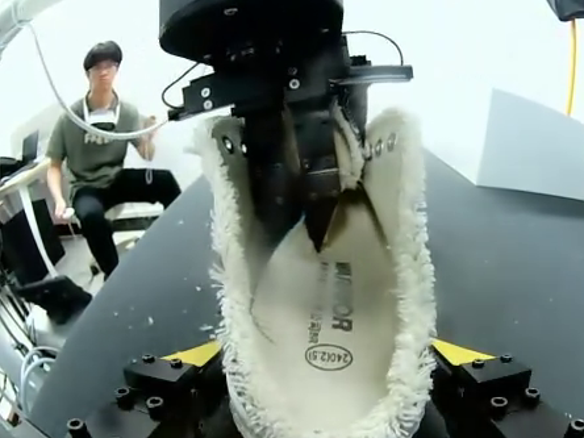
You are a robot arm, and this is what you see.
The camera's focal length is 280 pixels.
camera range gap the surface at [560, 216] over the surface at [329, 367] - 0.148 m
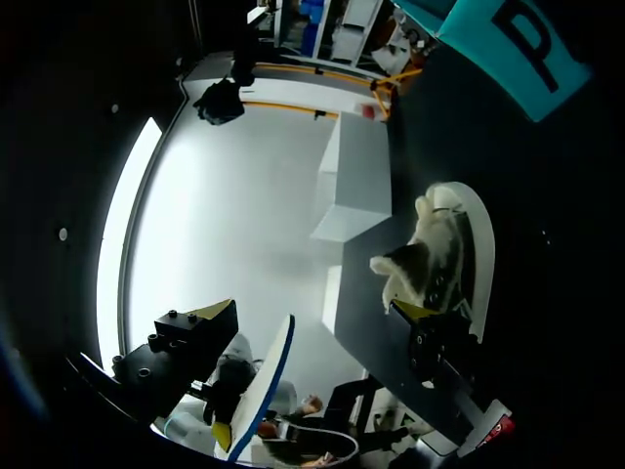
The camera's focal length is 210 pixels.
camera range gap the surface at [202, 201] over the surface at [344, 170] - 1.123 m
